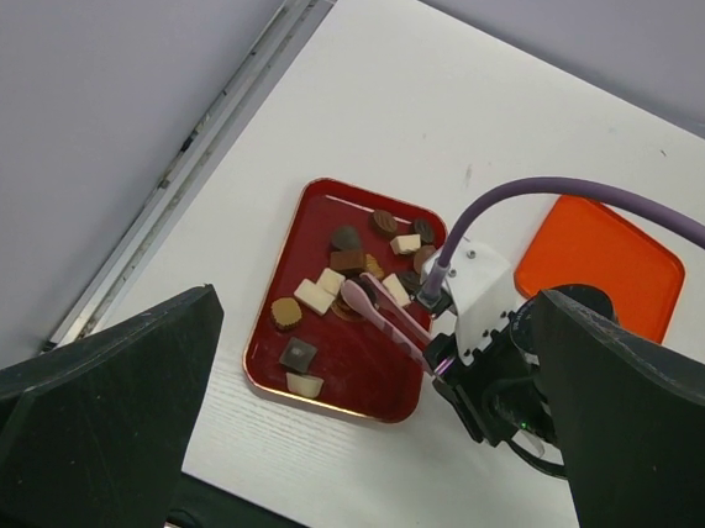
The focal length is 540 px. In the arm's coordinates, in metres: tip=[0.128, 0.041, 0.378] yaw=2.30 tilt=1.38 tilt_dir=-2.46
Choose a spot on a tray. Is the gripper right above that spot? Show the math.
Tray: at (358, 369)
Spot straight below the gripper: (292, 450)
Offset right in the image ≈ 0.057 m
Offset up in the image ≈ 0.077 m
Image right, in the arm's axes = (cos(yaw), sin(yaw)) = (cos(2.30), sin(2.30)) = (-0.666, 0.746)
Image up, in the arm's axes = (-sin(yaw), cos(yaw)) = (-0.746, -0.666)
Move = offset right * image right + offset up * image up = 0.057 * (-0.666, 0.746) + 0.077 * (-0.746, -0.666) = (-0.095, -0.009) m
New position = tip + move = (0.128, 0.041) + (-0.095, -0.009) = (0.033, 0.032) m
Length of the move = sqrt((-0.095)^2 + (-0.009)^2) = 0.095 m
Lined up (within 0.02 m)? 0.095 >= 0.02, so no
